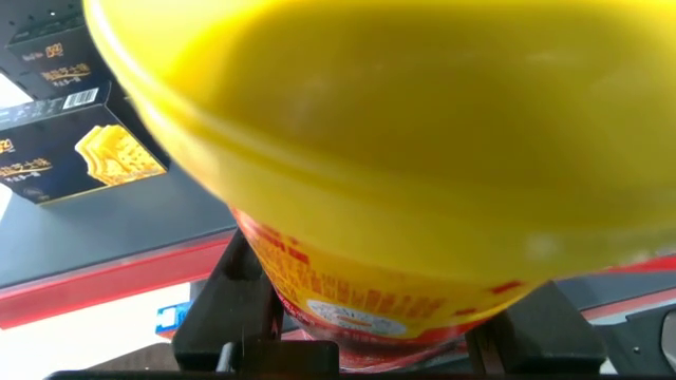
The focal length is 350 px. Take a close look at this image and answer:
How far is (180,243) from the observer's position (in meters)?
0.327

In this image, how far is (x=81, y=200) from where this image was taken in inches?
14.47

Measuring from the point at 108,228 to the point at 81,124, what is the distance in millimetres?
105

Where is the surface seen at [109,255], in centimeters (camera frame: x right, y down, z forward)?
(-21.9, 6.1, 32.7)

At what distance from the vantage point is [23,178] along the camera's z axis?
0.336 metres

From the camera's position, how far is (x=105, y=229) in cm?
34.3

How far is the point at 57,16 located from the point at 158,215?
264 millimetres

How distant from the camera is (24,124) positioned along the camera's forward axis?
0.294 metres

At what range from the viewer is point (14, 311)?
32.9cm

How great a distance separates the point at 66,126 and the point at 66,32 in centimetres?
14.3

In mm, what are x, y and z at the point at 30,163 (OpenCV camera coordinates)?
(-293, -27, 324)

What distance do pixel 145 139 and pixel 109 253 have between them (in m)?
0.115

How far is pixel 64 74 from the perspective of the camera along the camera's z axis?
0.403 metres

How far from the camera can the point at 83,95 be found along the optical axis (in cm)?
30.0

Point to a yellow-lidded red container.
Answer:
(423, 127)
